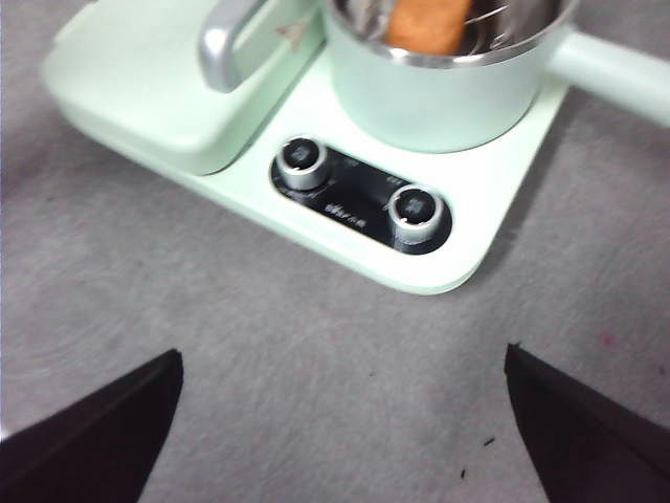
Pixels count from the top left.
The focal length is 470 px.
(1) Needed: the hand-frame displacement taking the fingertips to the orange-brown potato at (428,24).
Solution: The TCP reaches the orange-brown potato at (428,24) after a tool-frame translation of 51 mm right, 95 mm up and 212 mm forward.
